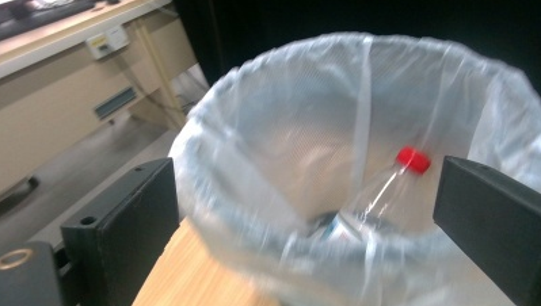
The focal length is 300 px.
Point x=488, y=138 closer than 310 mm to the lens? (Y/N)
Y

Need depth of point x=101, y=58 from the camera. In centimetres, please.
That's 126.3 cm.

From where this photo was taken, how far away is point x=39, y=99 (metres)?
1.146 m from the camera.

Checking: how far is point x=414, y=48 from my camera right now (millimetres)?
Roughly 259 mm.

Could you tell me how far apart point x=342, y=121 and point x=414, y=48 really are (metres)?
Roughly 0.106 m in a straight line.

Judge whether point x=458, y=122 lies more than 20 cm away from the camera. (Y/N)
Y

